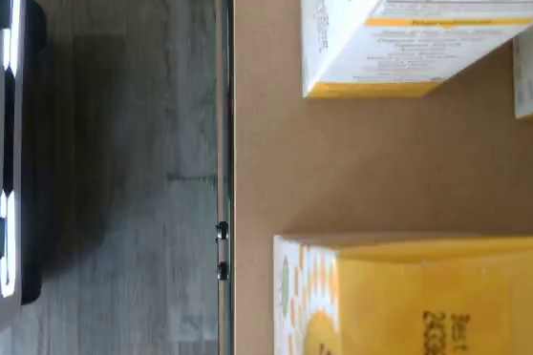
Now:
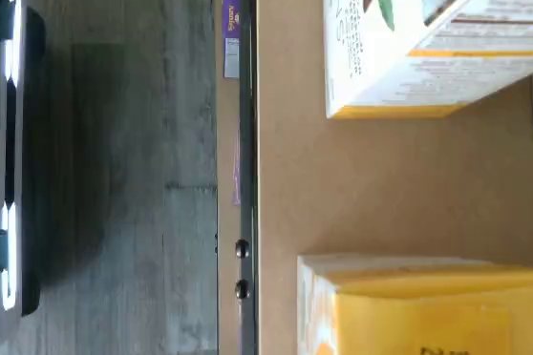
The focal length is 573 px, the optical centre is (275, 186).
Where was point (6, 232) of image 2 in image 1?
[4, 219]
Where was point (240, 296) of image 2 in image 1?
[221, 278]
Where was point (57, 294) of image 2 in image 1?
[60, 284]
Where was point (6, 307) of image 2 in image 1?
[4, 294]
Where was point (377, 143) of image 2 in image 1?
[354, 123]
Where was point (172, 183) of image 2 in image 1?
[173, 174]
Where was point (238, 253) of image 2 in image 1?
[219, 235]
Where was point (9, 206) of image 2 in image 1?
[7, 194]
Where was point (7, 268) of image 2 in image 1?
[5, 256]
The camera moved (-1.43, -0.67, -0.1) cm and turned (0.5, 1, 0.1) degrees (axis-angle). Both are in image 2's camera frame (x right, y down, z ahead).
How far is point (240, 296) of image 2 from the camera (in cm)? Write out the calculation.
In image 1: (221, 278)
Lens distortion: small
Corrected for the turn = (221, 278) rotated by (-0.5, -1, -0.1) degrees = (211, 283)
Disparity in x = 211 - 240 = -29 px
Pixels from centre = 211 - 275 = -64 px
Depth = (focal length * move right - pixels from centre * move ahead) / disparity = (573 * (-1.43) - (-64) * (-0.1)) / (-29) = (-819.39 - 6.4) / (-29) = -825.79 / (-29) = 28.5 cm
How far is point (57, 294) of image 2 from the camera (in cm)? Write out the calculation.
In image 1: (60, 284)
Lens distortion: small
Corrected for the turn = (60, 284) rotated by (-0.5, -1, -0.1) degrees = (48, 290)
Disparity in x = 48 - 57 = -9 px, too small to triangulate
Estimated depth ≈ 92.9 cm
